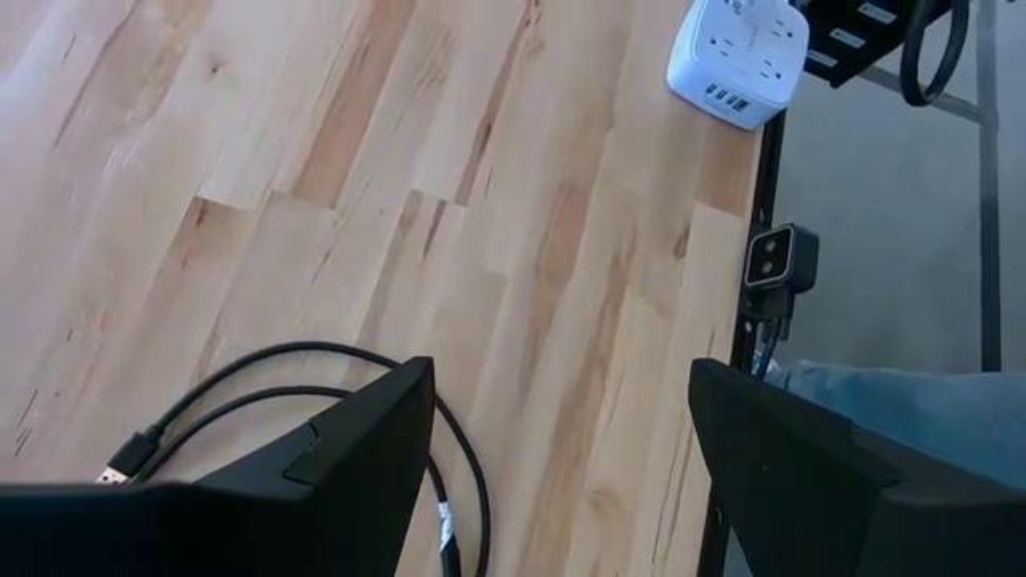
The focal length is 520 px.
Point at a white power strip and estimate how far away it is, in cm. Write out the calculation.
Position in the image: (735, 66)
Opposite edges: (679, 30), (798, 79)
Apparent span = √((798 − 679)² + (79 − 30)²) = 129 px
Actual span ≈ 10.7 cm
Depth = focal length × actual span ÷ apparent span = 520 × 10.7 ÷ 129 = 43.1 cm
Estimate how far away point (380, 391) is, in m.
0.09
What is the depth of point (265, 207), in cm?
35.1
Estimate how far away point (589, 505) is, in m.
0.36
